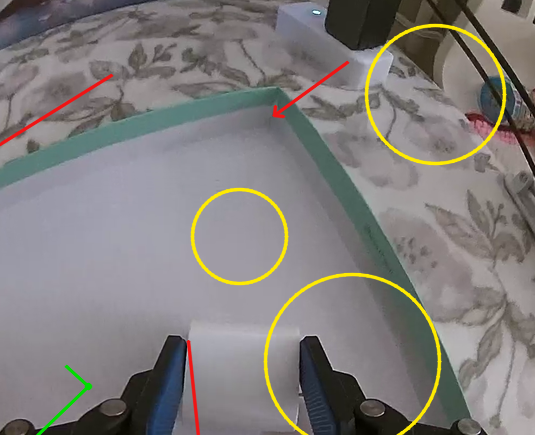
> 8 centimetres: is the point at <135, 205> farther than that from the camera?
Yes
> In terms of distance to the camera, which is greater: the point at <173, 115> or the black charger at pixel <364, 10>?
The black charger at pixel <364, 10>
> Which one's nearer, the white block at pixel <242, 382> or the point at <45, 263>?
The white block at pixel <242, 382>
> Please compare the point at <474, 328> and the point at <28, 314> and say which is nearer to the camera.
The point at <28, 314>
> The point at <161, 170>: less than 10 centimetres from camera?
No
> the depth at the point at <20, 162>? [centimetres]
14.9 centimetres
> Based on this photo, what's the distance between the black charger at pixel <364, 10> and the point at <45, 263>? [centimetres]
26.9 centimetres
